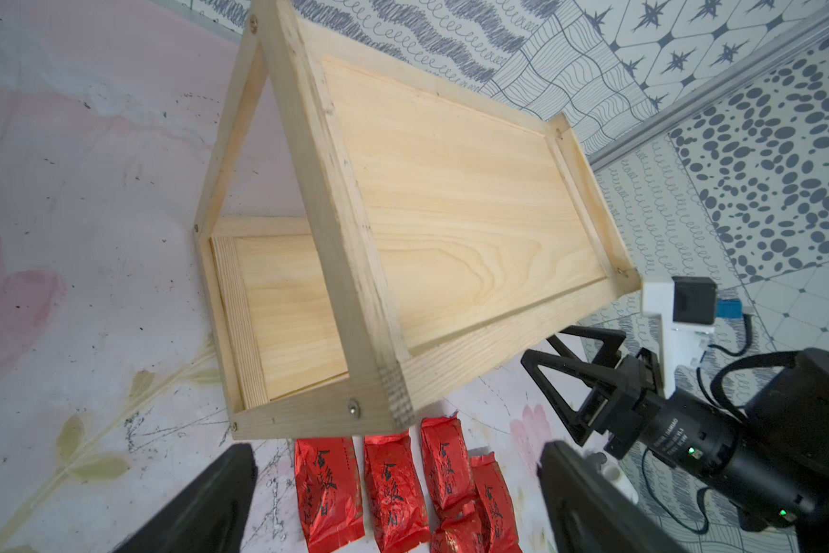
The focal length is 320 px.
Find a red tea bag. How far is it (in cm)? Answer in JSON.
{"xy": [328, 490], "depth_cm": 27.3}
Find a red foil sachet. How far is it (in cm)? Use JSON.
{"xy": [446, 464], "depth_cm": 35.7}
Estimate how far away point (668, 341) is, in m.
0.263
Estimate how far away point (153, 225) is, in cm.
28.3
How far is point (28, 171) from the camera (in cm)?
24.5
